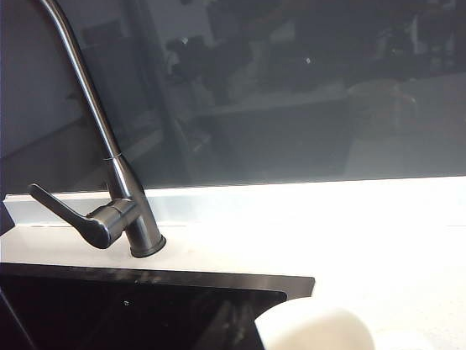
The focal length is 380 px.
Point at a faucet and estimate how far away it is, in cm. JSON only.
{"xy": [128, 213], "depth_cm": 48.7}
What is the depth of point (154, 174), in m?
0.572
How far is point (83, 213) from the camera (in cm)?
64.1
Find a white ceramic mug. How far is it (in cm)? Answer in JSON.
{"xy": [311, 336], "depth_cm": 25.5}
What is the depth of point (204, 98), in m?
0.488
